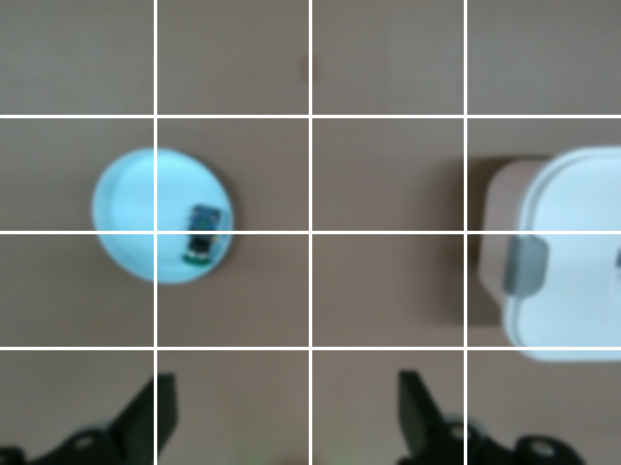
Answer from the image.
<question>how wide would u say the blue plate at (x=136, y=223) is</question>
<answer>0.184 m.</answer>
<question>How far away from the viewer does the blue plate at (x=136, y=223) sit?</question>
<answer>0.515 m.</answer>
